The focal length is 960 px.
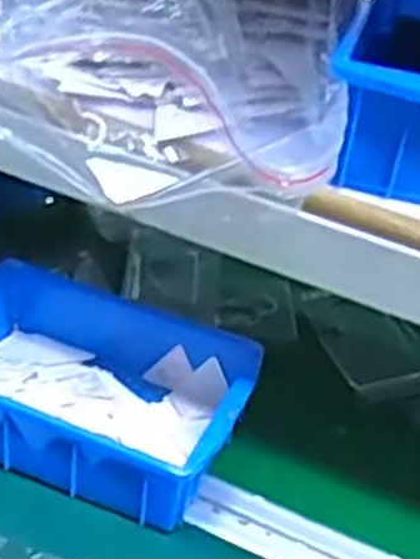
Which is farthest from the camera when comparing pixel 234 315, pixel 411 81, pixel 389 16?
pixel 234 315

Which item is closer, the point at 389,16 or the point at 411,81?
the point at 411,81

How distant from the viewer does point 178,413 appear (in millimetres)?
637

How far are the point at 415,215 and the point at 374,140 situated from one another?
0.133 ft

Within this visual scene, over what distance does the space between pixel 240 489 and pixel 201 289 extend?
180 mm

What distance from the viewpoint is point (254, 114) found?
1.654 feet

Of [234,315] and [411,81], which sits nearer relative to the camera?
[411,81]

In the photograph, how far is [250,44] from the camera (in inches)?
20.05

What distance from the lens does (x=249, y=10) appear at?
1.648 feet

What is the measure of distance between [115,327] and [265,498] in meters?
0.16

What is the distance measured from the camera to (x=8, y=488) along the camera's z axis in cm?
60.3

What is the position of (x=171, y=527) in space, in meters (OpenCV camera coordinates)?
(-0.023, 0.150, 0.571)

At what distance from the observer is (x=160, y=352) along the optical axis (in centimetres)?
66.9

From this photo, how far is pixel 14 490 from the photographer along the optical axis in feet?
1.97

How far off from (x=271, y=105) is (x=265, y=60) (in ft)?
0.08

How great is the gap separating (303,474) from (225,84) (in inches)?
10.45

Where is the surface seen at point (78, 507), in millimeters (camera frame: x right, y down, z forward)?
(-82, 142, 585)

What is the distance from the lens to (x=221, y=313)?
73.4cm

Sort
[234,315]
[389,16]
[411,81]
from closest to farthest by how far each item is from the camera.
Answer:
1. [411,81]
2. [389,16]
3. [234,315]

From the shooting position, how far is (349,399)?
680mm

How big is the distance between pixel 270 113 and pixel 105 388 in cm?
23.1

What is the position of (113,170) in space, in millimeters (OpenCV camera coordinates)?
(-49, -54, 490)
